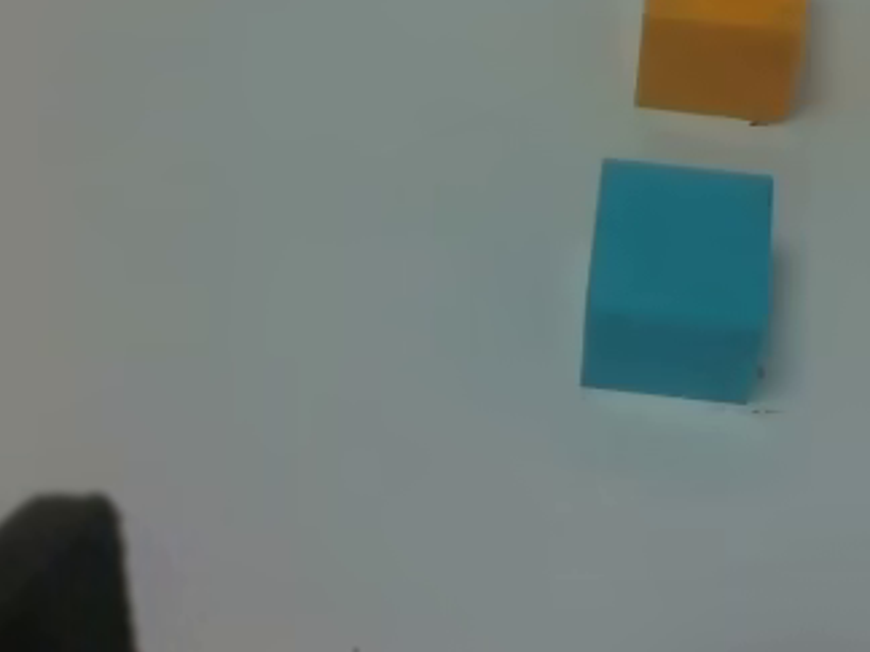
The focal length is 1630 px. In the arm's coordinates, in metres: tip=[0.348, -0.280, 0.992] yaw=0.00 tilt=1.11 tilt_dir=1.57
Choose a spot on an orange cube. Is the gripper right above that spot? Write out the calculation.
Orange cube: pixel (726, 4)
Going straight down, the gripper lands: below the picture
Offset right in the picture ≈ 0.049 m
Offset up in the picture ≈ 0.240 m
Picture right, in the arm's axes = (cos(yaw), sin(yaw)) = (cos(0.00), sin(0.00)) = (1.000, 0.000)
Picture up, in the arm's axes = (-sin(yaw), cos(yaw)) = (0.000, 1.000)
Move = offset right * picture right + offset up * picture up = 0.049 * (1.000, 0.000) + 0.240 * (0.000, 1.000) = (0.049, 0.240) m
Target = tip + move = (0.348, -0.280) + (0.049, 0.240) = (0.397, -0.040) m
Length of the move = sqrt(0.049^2 + 0.240^2) = 0.245 m
Lined up (within 0.02 m)? 0.245 >= 0.02, so no
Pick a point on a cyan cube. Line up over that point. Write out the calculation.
Cyan cube: pixel (680, 275)
Going straight down, the gripper lands: below the picture
Offset right in the picture ≈ 0.032 m
Offset up in the picture ≈ 0.160 m
Picture right, in the arm's axes = (cos(yaw), sin(yaw)) = (cos(0.00), sin(0.00)) = (1.000, 0.000)
Picture up, in the arm's axes = (-sin(yaw), cos(yaw)) = (0.000, 1.000)
Move = offset right * picture right + offset up * picture up = 0.032 * (1.000, 0.000) + 0.160 * (0.000, 1.000) = (0.032, 0.160) m
Target = tip + move = (0.348, -0.280) + (0.032, 0.160) = (0.380, -0.120) m
Length of the move = sqrt(0.032^2 + 0.160^2) = 0.163 m
Lined up to begin with (within 0.02 m)? 0.163 >= 0.02, so no
